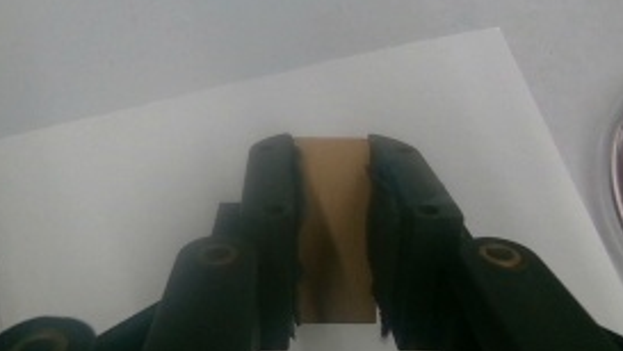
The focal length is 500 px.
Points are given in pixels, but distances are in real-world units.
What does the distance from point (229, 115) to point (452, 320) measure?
83mm

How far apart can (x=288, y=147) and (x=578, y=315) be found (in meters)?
0.058

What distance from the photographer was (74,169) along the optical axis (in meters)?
0.127

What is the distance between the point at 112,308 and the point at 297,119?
0.068 metres

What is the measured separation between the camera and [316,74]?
0.142m

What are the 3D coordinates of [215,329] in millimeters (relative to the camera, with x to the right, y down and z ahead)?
(-11, 18, 59)

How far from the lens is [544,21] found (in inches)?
6.15

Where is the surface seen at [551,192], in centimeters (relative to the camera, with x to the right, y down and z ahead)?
(6.6, 0.5, 14.0)

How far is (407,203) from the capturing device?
0.080 metres

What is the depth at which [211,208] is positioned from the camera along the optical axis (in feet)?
0.419

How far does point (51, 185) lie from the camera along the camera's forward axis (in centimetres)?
12.5

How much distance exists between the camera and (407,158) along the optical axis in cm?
9.5

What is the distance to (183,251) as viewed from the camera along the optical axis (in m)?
0.073

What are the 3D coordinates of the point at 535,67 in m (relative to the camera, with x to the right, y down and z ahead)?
(0.067, -0.033, 0.151)

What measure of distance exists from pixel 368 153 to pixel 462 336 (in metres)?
0.040

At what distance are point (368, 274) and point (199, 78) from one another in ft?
0.245

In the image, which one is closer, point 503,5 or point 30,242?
point 30,242

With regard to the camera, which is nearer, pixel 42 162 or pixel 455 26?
pixel 42 162

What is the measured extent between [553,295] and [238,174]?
8.4 centimetres

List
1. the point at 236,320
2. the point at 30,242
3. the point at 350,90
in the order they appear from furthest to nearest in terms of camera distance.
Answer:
the point at 350,90
the point at 30,242
the point at 236,320

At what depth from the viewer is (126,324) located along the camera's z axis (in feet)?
0.224

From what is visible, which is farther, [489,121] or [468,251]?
[489,121]

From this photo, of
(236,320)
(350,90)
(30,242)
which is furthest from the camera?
(350,90)
